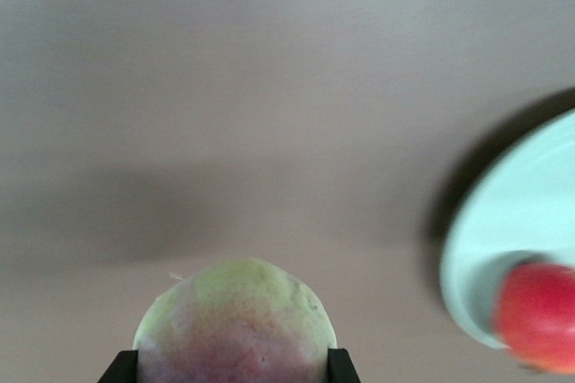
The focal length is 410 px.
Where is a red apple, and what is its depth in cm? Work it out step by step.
Location: (553, 317)
Edges: (545, 264), (545, 369)
Span in pixels = 369 - 264 = 105 px
True span: about 7.5 cm
Depth = focal length * true span / span in pixels = 410 * 7.5 / 105 = 29.3 cm
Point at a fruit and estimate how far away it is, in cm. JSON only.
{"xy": [233, 361], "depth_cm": 14.1}
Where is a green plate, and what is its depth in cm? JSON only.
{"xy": [524, 232], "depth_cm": 30.6}
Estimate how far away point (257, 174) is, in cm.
28.9
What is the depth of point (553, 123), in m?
0.256
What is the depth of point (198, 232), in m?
0.311
